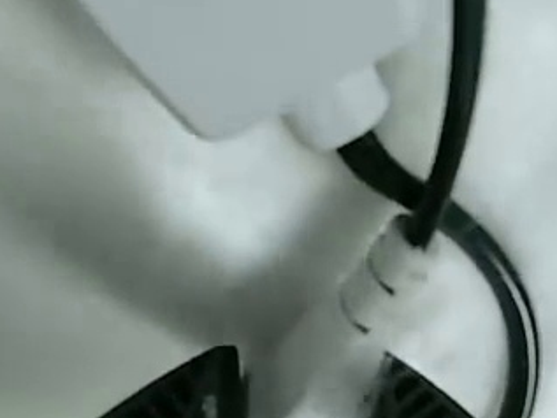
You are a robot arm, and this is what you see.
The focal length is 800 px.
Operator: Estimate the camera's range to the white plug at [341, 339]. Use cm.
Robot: About 11.1 centimeters from the camera.
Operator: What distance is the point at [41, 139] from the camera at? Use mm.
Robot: Depth: 108 millimeters.
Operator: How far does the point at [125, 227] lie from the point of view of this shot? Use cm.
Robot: Somewhere near 11.5 centimeters.
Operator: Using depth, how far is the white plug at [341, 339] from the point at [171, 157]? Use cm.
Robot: 3.5 centimeters
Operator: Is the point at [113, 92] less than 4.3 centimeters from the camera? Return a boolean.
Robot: false
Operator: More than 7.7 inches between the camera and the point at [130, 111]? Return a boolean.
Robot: false
